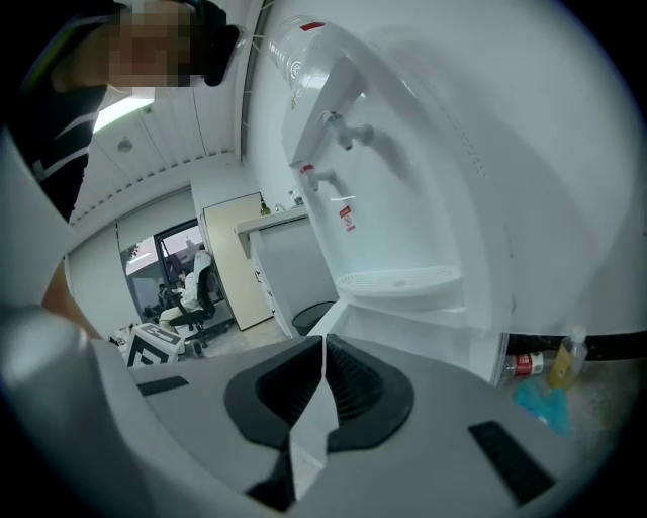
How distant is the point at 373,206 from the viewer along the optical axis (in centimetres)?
21.7

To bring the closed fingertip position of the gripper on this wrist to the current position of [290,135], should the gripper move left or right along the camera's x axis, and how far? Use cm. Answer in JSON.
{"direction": "left", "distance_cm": 6.8}

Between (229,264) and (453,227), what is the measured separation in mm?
2124

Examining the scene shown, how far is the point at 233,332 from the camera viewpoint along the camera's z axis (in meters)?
1.690

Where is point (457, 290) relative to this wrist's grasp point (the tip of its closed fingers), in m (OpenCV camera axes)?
(0.132, -0.022, 0.010)

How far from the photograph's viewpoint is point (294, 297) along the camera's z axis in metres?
0.766

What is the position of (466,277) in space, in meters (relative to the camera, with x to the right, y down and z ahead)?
(0.128, 0.017, 0.108)

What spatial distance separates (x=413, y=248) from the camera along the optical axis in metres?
0.179

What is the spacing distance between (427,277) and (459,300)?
4.2 centimetres

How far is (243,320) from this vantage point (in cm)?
164.7

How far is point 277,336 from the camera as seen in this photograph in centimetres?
124.3

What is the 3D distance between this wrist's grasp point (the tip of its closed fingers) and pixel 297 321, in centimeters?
70.2

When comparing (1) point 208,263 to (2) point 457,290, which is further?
(1) point 208,263

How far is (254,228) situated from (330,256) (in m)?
0.523

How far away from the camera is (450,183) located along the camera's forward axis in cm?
10.5

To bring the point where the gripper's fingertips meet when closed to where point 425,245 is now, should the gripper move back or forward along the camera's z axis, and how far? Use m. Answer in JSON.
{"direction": "forward", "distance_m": 0.057}

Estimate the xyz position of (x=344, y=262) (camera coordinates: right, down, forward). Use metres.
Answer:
(0.042, 0.009, 0.328)

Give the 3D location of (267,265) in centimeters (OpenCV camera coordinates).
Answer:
(-28.0, 3.4, 71.6)

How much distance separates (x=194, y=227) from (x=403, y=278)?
315.9cm

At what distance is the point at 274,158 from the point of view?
1283 millimetres

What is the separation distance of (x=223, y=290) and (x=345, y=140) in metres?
2.111

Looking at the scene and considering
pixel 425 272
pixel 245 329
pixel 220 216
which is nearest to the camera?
pixel 425 272

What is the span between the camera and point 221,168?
2181mm

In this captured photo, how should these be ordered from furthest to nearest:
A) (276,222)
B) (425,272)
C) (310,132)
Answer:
(276,222) > (310,132) > (425,272)

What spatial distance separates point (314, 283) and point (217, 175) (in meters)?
2.718

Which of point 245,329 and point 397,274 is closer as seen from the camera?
point 397,274

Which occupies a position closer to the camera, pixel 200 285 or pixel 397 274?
pixel 397 274
